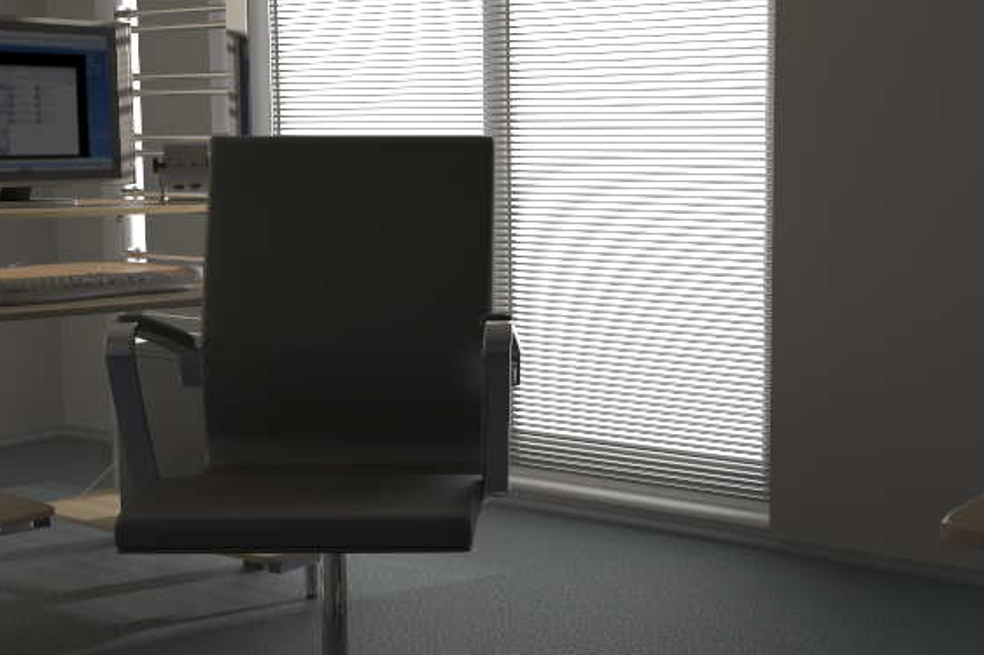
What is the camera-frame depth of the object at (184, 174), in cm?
362.8
